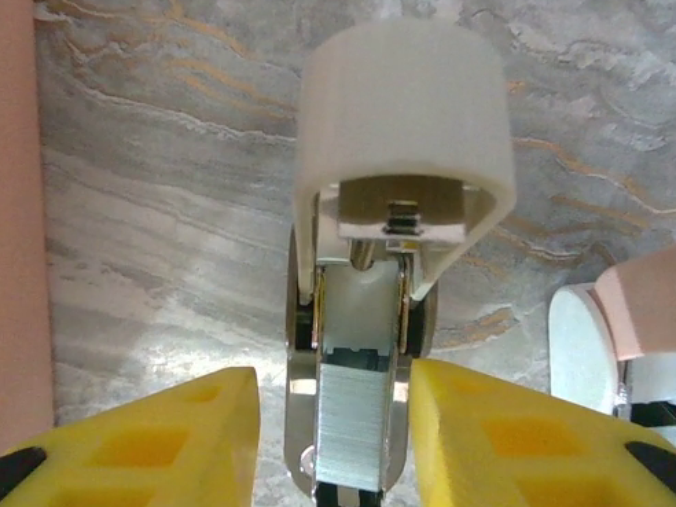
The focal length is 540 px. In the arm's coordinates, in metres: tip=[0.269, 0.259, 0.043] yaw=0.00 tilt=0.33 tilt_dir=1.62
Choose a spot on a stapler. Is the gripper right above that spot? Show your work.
Stapler: pixel (362, 268)
Where the gripper would land: (335, 368)
Gap right in the picture ≈ 0.005 m
Gap up in the picture ≈ 0.020 m
Picture right, in the arm's axes = (cos(yaw), sin(yaw)) = (cos(0.00), sin(0.00)) = (1.000, 0.000)
Picture up, in the arm's axes = (-sin(yaw), cos(yaw)) = (0.000, 1.000)
Move = gap right × picture right + gap up × picture up = 0.005 × (1.000, 0.000) + 0.020 × (0.000, 1.000) = (0.005, 0.020) m
Goal = tip + move = (0.269, 0.259) + (0.005, 0.020) = (0.274, 0.279) m
Length of the move = √(0.005² + 0.020²) = 0.021 m
Lined up (within 0.02 m)? 0.021 ≥ 0.02, so no
